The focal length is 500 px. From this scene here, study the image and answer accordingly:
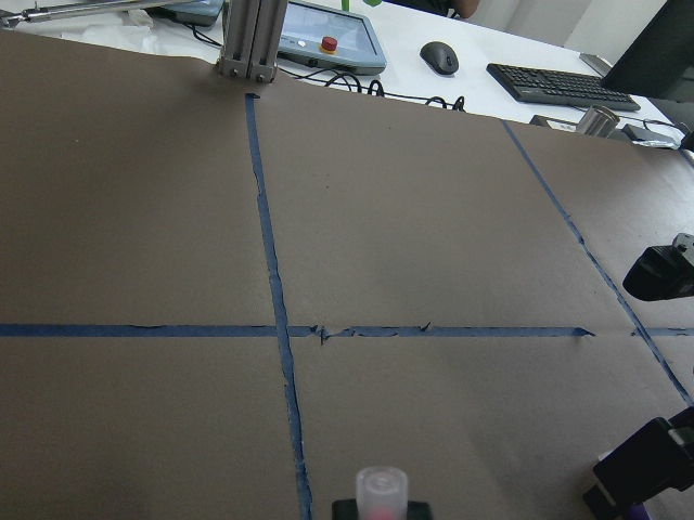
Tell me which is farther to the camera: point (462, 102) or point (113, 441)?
point (462, 102)

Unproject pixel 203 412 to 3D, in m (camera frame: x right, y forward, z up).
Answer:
(-0.096, 0.337, -0.100)

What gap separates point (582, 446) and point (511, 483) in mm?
85

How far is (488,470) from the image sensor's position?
37.2 cm

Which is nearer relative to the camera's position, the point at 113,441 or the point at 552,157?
the point at 113,441

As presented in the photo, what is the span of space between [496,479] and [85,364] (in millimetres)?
299

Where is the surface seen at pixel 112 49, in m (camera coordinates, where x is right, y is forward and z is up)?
(-0.277, 0.592, 0.251)

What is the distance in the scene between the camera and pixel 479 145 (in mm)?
711

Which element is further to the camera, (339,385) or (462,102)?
(462,102)

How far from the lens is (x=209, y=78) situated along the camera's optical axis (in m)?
0.61

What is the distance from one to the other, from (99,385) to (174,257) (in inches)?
4.85

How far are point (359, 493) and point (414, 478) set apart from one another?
0.22 metres

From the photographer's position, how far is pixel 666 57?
0.92 meters

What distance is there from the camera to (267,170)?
1.735 ft

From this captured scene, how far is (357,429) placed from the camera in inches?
14.25

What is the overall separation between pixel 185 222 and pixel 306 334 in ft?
0.49

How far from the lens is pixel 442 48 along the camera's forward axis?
1115 millimetres

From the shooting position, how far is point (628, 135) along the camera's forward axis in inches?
43.42

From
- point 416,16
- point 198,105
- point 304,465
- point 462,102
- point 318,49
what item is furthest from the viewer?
point 416,16

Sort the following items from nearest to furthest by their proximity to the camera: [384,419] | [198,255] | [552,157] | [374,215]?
[384,419] → [198,255] → [374,215] → [552,157]

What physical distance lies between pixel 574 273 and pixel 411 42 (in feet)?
2.62

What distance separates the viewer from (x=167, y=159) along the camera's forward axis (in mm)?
492

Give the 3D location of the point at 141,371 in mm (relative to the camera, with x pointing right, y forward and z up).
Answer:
(-140, 343, -74)
